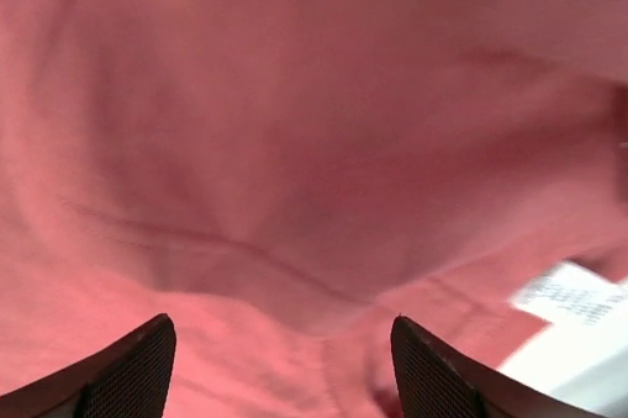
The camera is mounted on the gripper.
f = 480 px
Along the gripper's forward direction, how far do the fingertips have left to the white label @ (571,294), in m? ~0.023 metres
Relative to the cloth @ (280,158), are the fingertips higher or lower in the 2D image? lower
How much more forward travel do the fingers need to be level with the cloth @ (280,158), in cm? ~3.7 centimetres
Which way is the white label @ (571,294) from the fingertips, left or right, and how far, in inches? right by 4.2 inches
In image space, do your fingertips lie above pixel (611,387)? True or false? true
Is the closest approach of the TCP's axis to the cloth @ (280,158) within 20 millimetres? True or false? false
